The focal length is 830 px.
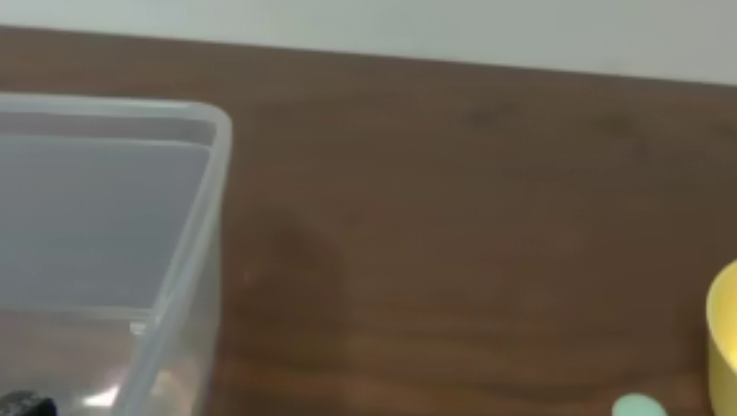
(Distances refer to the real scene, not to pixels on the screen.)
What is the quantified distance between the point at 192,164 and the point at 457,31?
0.321 meters

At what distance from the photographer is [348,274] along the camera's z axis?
1.304 feet

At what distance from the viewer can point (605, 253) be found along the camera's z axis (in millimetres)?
414

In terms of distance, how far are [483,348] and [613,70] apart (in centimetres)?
32.0

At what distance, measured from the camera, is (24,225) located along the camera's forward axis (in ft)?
1.130

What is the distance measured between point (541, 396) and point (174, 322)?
6.55 inches

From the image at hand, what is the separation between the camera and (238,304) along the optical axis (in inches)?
14.93

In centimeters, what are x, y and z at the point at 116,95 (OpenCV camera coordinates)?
(-16.2, -7.3, 55.0)

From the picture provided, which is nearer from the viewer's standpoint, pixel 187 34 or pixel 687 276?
pixel 687 276

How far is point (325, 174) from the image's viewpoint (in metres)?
0.474

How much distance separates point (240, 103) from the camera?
1.787 feet

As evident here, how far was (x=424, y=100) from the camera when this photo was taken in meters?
0.556

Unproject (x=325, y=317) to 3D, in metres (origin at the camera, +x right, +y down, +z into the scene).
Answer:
(-0.018, 0.048, 0.373)

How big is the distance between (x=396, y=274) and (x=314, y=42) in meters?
0.269

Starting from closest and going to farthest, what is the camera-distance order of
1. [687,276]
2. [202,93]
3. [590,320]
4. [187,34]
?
[590,320] < [687,276] < [202,93] < [187,34]

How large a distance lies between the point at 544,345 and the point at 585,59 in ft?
0.996

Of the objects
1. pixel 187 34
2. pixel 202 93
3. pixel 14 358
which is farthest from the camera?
pixel 187 34

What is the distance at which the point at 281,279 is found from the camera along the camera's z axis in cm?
39.5

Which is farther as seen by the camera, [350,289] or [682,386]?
[350,289]

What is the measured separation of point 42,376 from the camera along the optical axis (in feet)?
1.111

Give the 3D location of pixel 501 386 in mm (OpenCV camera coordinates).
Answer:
(55, 73, 337)

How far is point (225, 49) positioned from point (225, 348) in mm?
317

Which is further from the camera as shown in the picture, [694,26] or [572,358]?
[694,26]
